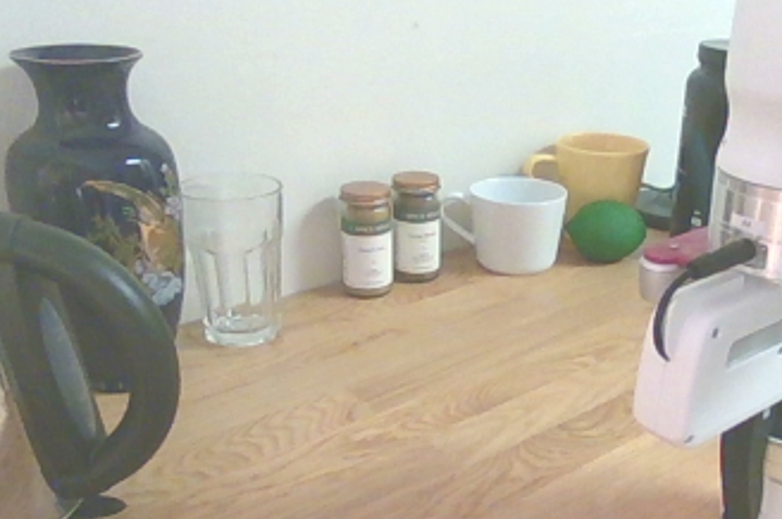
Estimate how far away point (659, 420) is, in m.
0.46
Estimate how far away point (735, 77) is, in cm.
44.6
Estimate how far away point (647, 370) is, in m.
0.46
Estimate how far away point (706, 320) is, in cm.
43.8
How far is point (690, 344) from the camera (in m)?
0.44
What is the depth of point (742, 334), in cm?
46.6
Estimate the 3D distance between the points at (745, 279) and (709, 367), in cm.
5.0
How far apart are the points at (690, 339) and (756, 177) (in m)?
0.09
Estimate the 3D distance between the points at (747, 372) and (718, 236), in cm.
7.2
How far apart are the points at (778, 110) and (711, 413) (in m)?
0.15
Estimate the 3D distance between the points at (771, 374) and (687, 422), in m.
0.07
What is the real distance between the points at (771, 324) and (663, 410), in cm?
7.6
